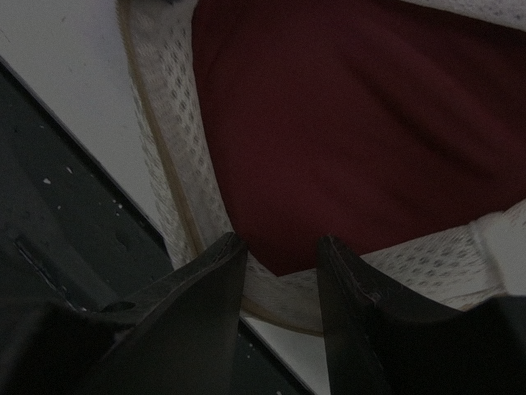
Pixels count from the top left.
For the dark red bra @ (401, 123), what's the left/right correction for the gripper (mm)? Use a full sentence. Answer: Seen from the wrist camera, the dark red bra @ (401, 123) is offset from the fingertips by 51 millimetres right.
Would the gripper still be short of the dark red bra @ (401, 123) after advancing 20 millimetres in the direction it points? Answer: yep
